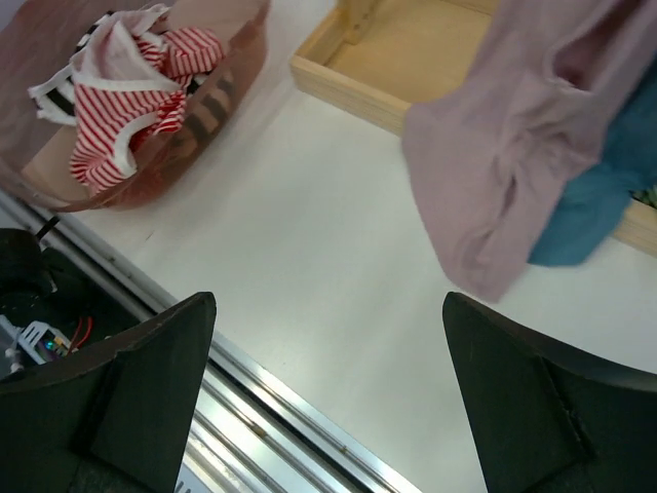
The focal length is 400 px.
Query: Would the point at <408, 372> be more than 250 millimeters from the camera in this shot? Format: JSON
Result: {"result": true}
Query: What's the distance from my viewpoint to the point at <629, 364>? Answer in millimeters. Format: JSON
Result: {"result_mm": 374}
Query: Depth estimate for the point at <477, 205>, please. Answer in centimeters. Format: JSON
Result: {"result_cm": 43.1}
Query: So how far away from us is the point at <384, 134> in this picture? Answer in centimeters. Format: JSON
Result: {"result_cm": 51.8}
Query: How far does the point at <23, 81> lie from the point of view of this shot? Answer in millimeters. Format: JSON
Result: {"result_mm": 586}
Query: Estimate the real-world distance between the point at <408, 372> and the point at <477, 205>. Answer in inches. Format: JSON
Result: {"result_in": 7.5}
